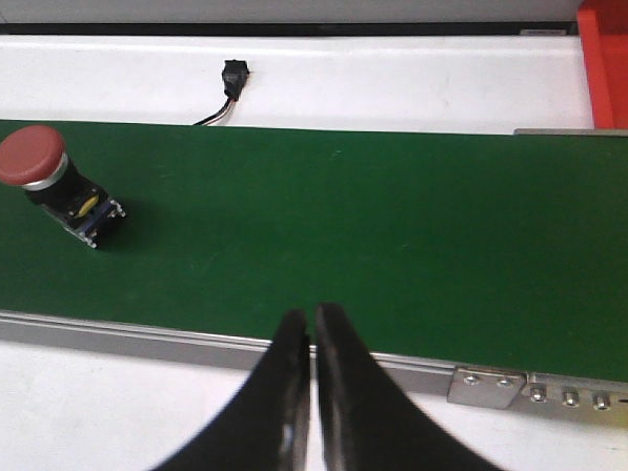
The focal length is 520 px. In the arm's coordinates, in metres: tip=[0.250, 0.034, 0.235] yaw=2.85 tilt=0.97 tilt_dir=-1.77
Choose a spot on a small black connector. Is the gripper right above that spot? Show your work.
Small black connector: pixel (234, 74)
Going straight down, the gripper lands at: (366, 463)
Offset right in the image ≈ -0.100 m
Offset up in the image ≈ 0.331 m
Image right, in the arm's axes = (cos(yaw), sin(yaw)) = (cos(2.85), sin(2.85)) = (-0.958, 0.287)
Image up, in the arm's axes = (-sin(yaw), cos(yaw)) = (-0.287, -0.958)
Move = offset right * image right + offset up * image up = -0.100 * (-0.958, 0.287) + 0.331 * (-0.287, -0.958) = (0.001, -0.346) m
Goal = tip + move = (0.250, 0.034) + (0.001, -0.346) = (0.251, -0.312) m
Length of the move = sqrt(0.001^2 + (-0.346)^2) = 0.346 m
Lined up (within 0.02 m)? 0.346 >= 0.02, so no
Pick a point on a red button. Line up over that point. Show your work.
Red button: pixel (28, 156)
Going straight down, the gripper lands at: (366, 463)
Offset right in the image ≈ -0.158 m
Offset up in the image ≈ 0.134 m
Image right, in the arm's axes = (cos(yaw), sin(yaw)) = (cos(2.85), sin(2.85)) = (-0.958, 0.287)
Image up, in the arm's axes = (-sin(yaw), cos(yaw)) = (-0.287, -0.958)
Move = offset right * image right + offset up * image up = -0.158 * (-0.958, 0.287) + 0.134 * (-0.287, -0.958) = (0.113, -0.174) m
Goal = tip + move = (0.250, 0.034) + (0.113, -0.174) = (0.363, -0.140) m
Length of the move = sqrt(0.113^2 + (-0.174)^2) = 0.207 m
Lined up before moving (within 0.02 m)? 0.207 >= 0.02, so no
